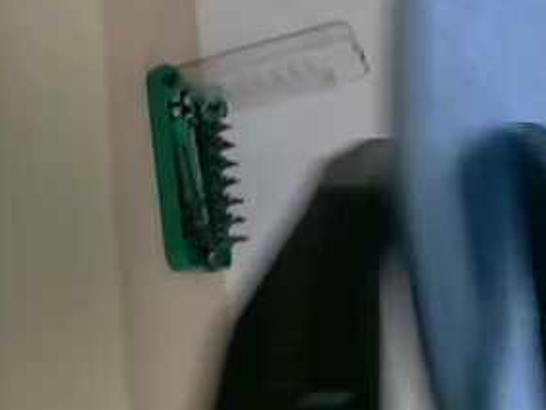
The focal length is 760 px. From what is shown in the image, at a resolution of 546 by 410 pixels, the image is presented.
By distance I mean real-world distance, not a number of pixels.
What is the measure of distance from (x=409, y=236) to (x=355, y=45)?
0.523 meters

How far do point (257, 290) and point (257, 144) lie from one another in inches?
23.46

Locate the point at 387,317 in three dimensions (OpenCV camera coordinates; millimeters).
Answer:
(11, 10, 72)

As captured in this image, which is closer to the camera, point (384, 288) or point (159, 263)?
point (384, 288)

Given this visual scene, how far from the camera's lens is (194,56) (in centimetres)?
67.9

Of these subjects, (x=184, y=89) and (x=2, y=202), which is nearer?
(x=2, y=202)

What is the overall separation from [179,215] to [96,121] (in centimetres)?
10.7

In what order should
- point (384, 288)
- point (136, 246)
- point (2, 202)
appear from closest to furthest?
point (384, 288)
point (2, 202)
point (136, 246)

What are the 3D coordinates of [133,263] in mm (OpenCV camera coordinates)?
(-85, 35, 491)

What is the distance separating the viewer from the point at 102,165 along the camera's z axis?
47.1cm

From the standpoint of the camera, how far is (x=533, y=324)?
75 mm

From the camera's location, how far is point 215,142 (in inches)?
24.67

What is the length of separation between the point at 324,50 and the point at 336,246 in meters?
0.531

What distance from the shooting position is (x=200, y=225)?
22.12 inches

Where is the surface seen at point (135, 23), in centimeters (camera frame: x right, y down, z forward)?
(-9.9, -13.2, 55.6)

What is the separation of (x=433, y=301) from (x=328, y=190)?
16 millimetres

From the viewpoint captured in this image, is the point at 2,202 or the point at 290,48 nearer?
the point at 2,202

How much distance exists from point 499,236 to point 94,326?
0.372m

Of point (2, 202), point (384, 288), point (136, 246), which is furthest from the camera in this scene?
point (136, 246)

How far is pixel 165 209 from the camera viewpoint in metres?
0.551

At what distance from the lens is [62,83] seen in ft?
1.434

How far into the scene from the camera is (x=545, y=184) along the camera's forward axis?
0.254 feet

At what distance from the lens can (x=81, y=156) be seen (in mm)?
445
